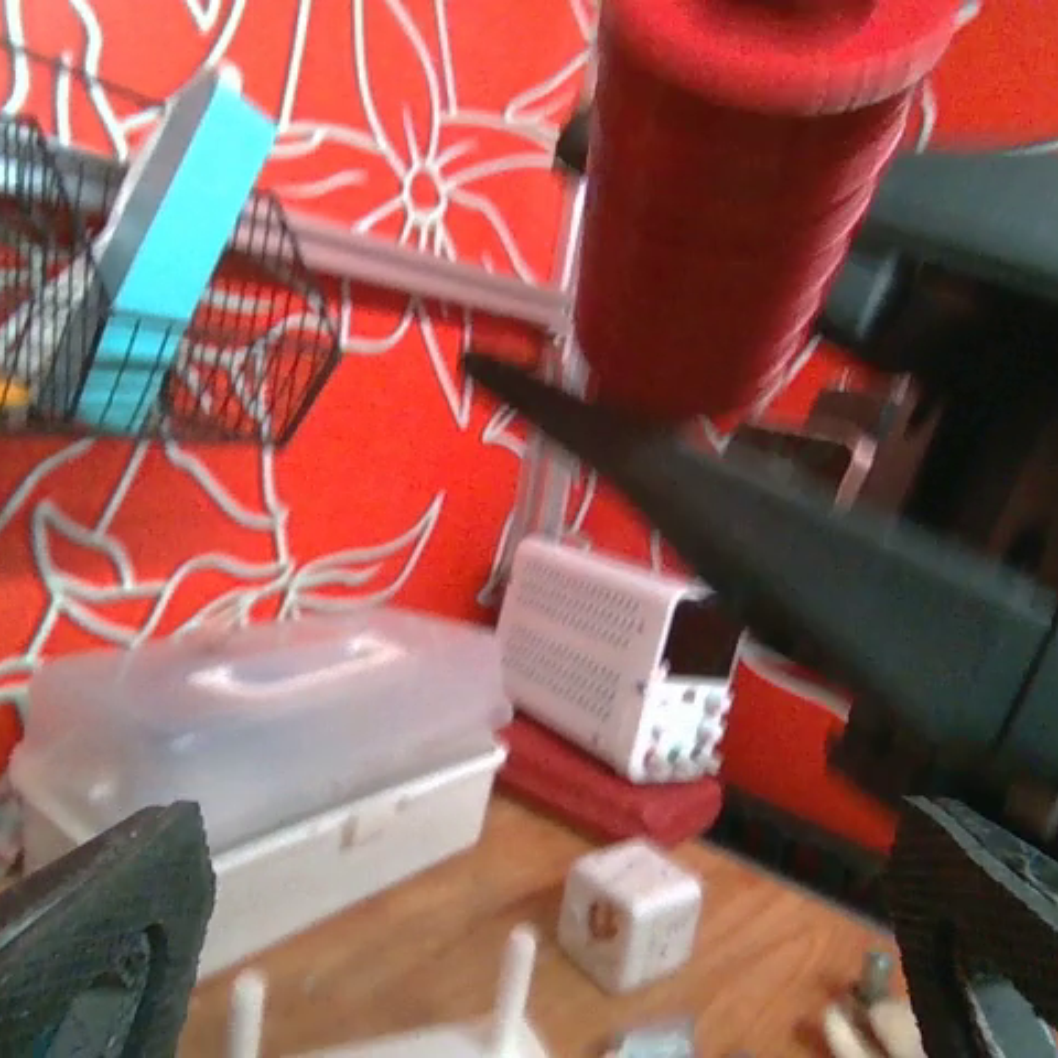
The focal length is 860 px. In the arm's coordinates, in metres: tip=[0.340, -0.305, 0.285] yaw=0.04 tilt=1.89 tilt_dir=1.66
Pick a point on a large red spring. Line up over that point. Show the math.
Large red spring: at (750, 115)
Spot straight below the gripper: (548, 841)
Error right in the picture ≈ 0.006 m
Error up in the picture ≈ -0.021 m (as if seen from straight overhead; perspective puts the point's pixel above the landing spot)
Picture right, in the arm's axes = (cos(yaw), sin(yaw)) = (cos(0.04), sin(0.04)) = (0.999, 0.040)
Picture up, in the arm's axes = (-sin(yaw), cos(yaw)) = (-0.040, 0.999)
Move = error right × picture right + error up × picture up = 0.006 × (0.999, 0.040) + (-0.021) × (-0.040, 0.999) = (0.007, -0.021) m
New position = tip + move = (0.340, -0.305) + (0.007, -0.021) = (0.347, -0.326) m
Length of the move = √(0.007² + (-0.021)²) = 0.022 m
Lined up before moving (within 0.02 m)? 0.022 ≥ 0.02, so no
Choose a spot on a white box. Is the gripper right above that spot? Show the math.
White box: at (631, 904)
Spot straight below the gripper: (548, 841)
Error right in the picture ≈ 0.072 m
Error up in the picture ≈ 0.340 m (as if seen from straight overhead; perspective puts the point's pixel below the landing spot)
Picture right, in the arm's axes = (cos(yaw), sin(yaw)) = (cos(0.04), sin(0.04)) = (0.999, 0.040)
Picture up, in the arm's axes = (-sin(yaw), cos(yaw)) = (-0.040, 0.999)
Move = error right × picture right + error up × picture up = 0.072 × (0.999, 0.040) + 0.340 × (-0.040, 0.999) = (0.058, 0.343) m
New position = tip + move = (0.340, -0.305) + (0.058, 0.343) = (0.398, 0.038) m
Length of the move = √(0.058² + 0.343²) = 0.348 m
Lined up (within 0.02 m)? 0.348 ≥ 0.02, so no
